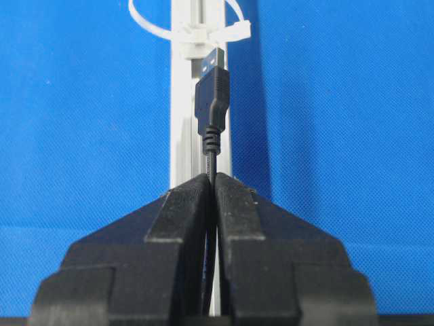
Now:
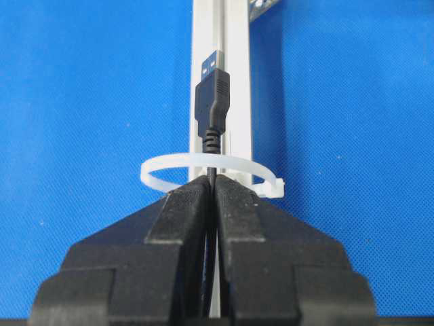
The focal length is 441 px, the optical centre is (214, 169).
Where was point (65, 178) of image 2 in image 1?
[61, 51]
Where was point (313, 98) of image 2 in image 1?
out of view
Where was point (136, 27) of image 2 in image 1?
out of view
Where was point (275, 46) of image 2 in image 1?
out of view
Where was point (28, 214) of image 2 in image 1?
[30, 80]
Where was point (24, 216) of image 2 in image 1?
[26, 81]
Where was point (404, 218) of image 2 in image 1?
[350, 71]
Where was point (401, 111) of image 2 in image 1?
out of view
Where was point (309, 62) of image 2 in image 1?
out of view
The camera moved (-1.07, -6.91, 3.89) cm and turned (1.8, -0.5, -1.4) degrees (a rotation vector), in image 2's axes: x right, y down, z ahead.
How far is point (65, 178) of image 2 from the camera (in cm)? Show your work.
Same point in image 1: (61, 51)
Lens distortion: small
Corrected for the turn = (61, 51) rotated by (-1.8, 0.5, 1.4) degrees = (69, 62)
Parallax in y = 62 - 178 = -116 px
Pixels from centre = 62 - 169 = -107 px
Depth = (focal length × move down - pixels from centre × move ahead) / parallax = (441 × (-6.91) - (-107) × 3.89) / (-116) = (-3047.31 - (-416.23)) / (-116) = -2631.08 / (-116) = 22.7 cm
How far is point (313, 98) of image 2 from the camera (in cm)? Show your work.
Same point in image 1: out of view, so can't triangulate
Depth by eye ≈ 24.2 cm
